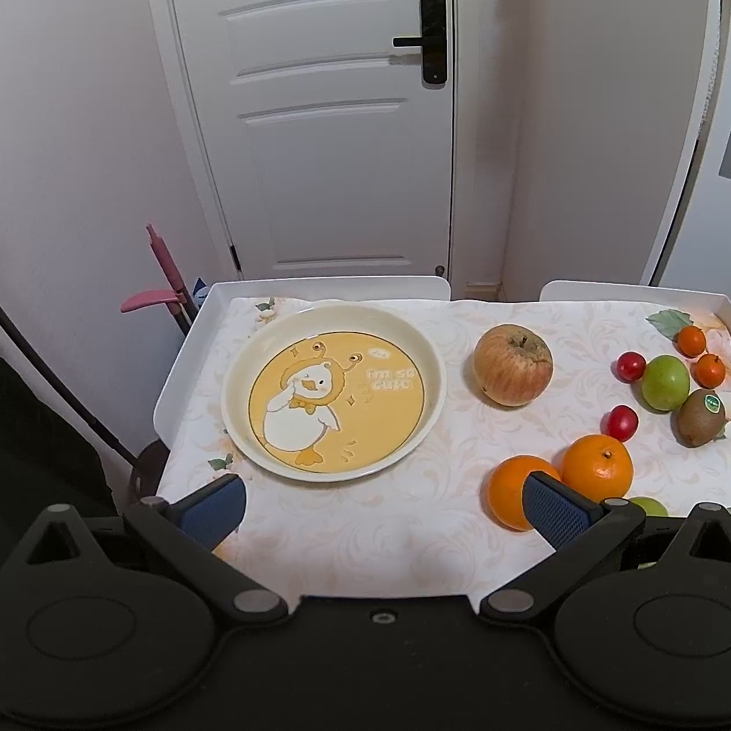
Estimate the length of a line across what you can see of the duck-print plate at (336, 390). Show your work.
Actual size ≈ 19.6 cm
Opposite edges: (228, 430), (438, 356)
Apparent size = √((438 − 228)² + (430 − 356)²) = 223 px
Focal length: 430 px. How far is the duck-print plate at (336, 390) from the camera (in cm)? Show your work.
Depth = focal length × actual size ÷ apparent size = 430 × 19.6 ÷ 223 = 37.8 cm
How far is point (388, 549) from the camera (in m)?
0.307
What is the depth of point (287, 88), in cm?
99.4
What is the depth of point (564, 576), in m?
0.065
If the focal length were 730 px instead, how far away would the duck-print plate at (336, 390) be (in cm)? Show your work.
Depth = focal length × actual size ÷ apparent size = 730 × 19.6 ÷ 223 = 64.2 cm
